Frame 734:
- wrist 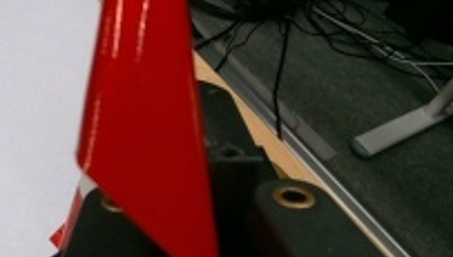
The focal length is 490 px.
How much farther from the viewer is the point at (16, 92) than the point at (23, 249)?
0.087 metres.

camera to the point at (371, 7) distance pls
2.158 metres.

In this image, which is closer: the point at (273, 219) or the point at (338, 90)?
The point at (273, 219).

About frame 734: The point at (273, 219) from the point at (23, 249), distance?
0.324 metres.

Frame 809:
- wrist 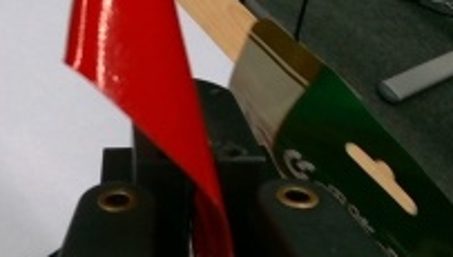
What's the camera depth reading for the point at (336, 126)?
0.156 metres.

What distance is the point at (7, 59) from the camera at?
0.331 metres.

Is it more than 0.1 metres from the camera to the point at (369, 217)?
Yep.

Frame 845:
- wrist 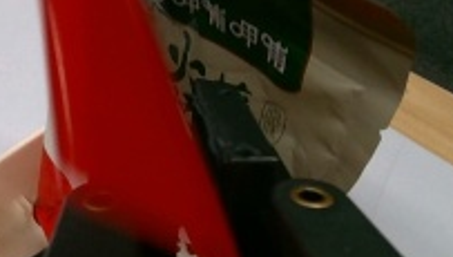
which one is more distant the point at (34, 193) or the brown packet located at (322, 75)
The point at (34, 193).

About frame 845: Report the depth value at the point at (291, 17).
0.115 metres.

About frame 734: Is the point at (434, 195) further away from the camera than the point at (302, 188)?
Yep.

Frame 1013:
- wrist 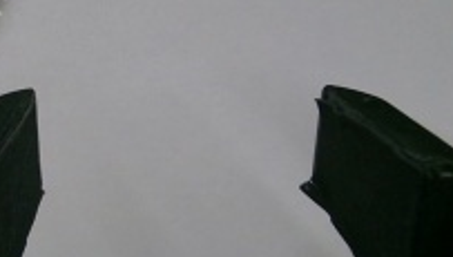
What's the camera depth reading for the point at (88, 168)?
0.246 metres.

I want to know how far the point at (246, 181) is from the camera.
0.257 metres.

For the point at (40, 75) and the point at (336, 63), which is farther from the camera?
The point at (336, 63).

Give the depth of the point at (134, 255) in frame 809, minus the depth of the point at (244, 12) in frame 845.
-0.066 metres.

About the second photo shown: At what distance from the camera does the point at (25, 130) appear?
0.303 metres.

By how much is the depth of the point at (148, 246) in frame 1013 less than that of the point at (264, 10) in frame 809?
1.326 metres.

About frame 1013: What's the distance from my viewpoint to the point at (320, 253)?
0.239 metres.

